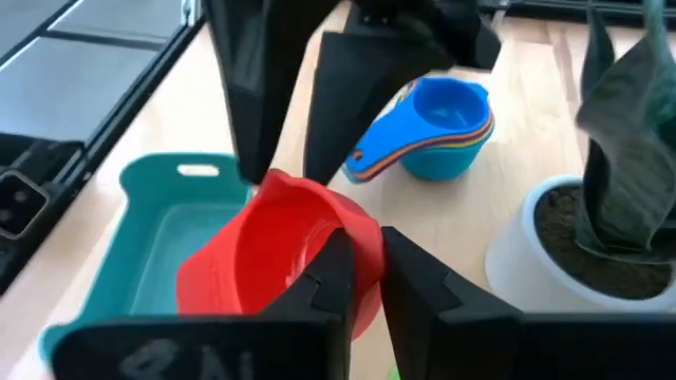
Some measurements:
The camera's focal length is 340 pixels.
Measure how far point (166,311) and the basket at (170,226) are from each other. [cm] A rough figure will do.
=> 7
Which has the larger depth value, the basket at (170,226) or point (642,271)?
=> basket at (170,226)
does point (529,321) sit further than 2.7 cm away from the lens
=> yes
Point (166,311) and point (523,125): which one is nearer to the camera?
=> point (166,311)
Which is nearer in depth, point (78,158) or point (622,269)?
=> point (622,269)
Tell me the distance from the camera to point (548,169). [cm] A rough figure will do.
=> 34
What's the 3D distance point (642,271) to point (78,158) in cm? A rough figure will do.
=> 47
